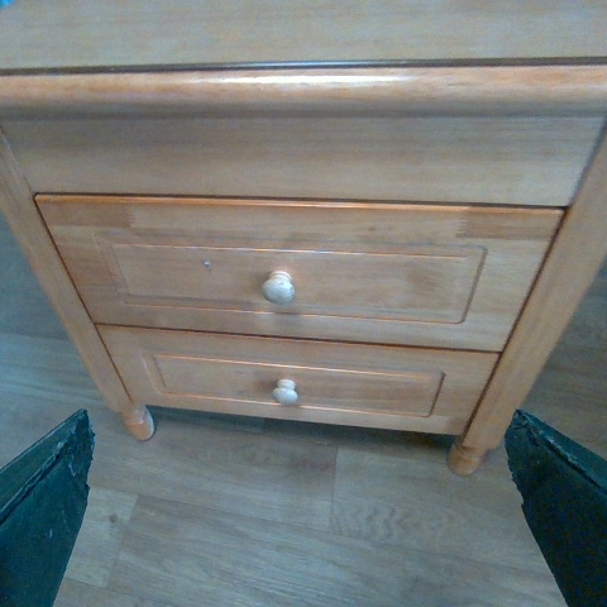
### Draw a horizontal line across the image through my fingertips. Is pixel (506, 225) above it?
Yes.

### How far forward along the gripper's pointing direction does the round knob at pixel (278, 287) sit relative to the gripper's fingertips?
25.9 centimeters in the pointing direction.

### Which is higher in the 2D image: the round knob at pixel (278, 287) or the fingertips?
The round knob at pixel (278, 287) is higher in the 2D image.

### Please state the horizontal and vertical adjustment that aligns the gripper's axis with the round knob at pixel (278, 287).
Go 1.3 centimeters to the right and 10.5 centimeters down.

